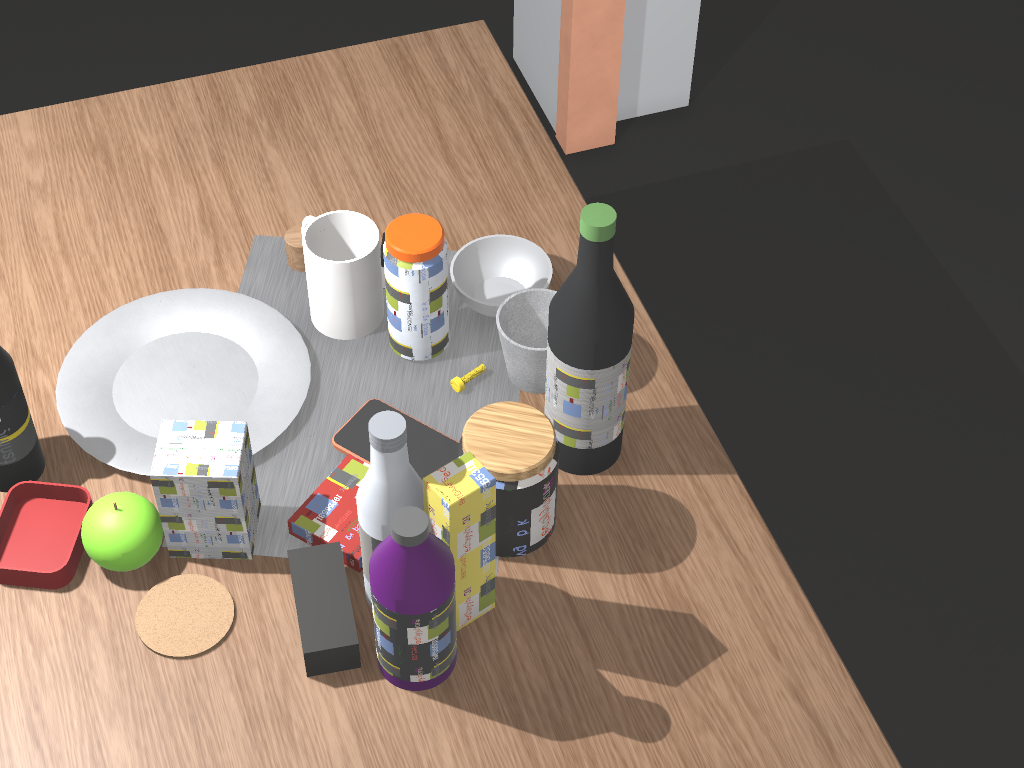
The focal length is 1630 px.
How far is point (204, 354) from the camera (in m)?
1.643
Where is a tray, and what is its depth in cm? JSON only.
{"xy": [42, 534], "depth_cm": 149.4}
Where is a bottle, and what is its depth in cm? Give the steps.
Pixel: (413, 603)
Edge pixels: (371, 599), (455, 597)
Size in pixels = sqrt((455 - 371)^2 + (599 - 597)^2) = 84 px
Physical size ≈ 6.8 cm
Depth = focal length * physical size / size in pixels = 1630 * 6.8 / 84 = 132.0 cm
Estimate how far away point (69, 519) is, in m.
1.505
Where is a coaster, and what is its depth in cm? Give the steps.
Pixel: (185, 616)
Edge pixels: (137, 632), (232, 600)
Size in pixels = sqrt((232 - 137)^2 + (632 - 600)^2) = 100 px
Physical size ≈ 8.6 cm
Depth = focal length * physical size / size in pixels = 1630 * 8.6 / 100 = 140.2 cm
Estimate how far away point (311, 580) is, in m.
1.422
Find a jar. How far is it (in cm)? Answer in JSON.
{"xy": [518, 471], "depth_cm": 139.4}
